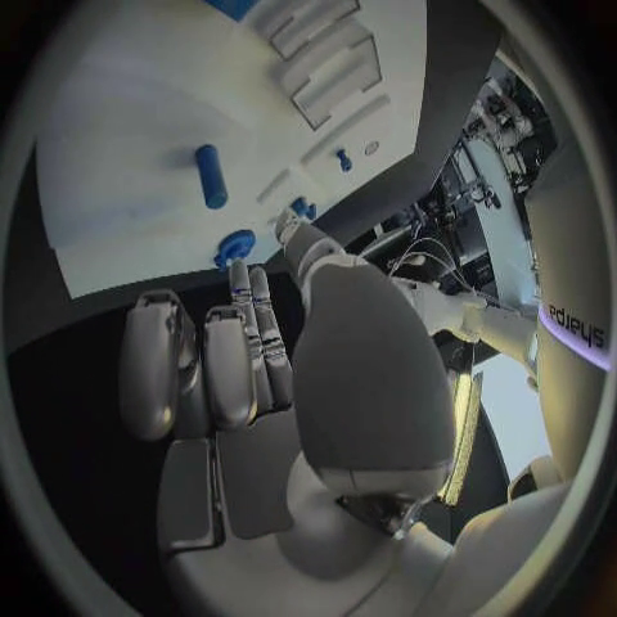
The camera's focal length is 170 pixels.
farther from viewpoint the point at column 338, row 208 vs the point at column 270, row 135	The point at column 338, row 208.
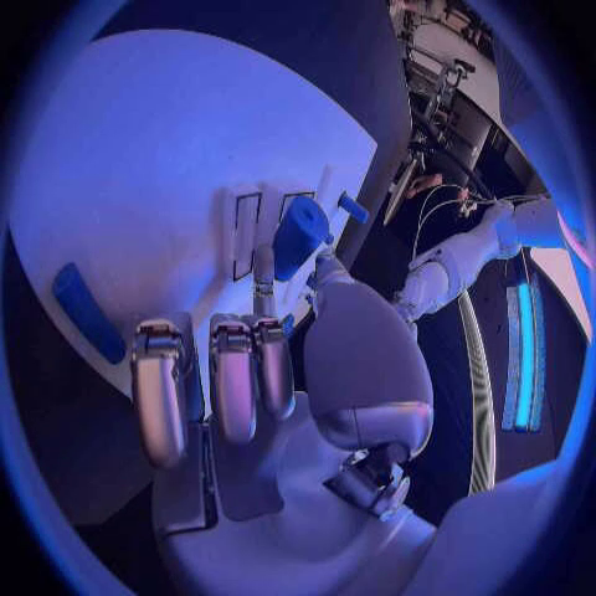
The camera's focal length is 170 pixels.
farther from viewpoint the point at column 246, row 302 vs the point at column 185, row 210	The point at column 246, row 302.
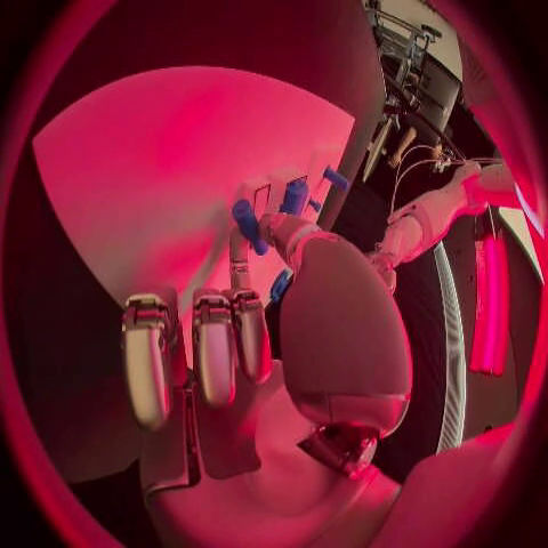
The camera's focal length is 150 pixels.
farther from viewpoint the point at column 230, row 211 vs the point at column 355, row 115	The point at column 355, row 115.
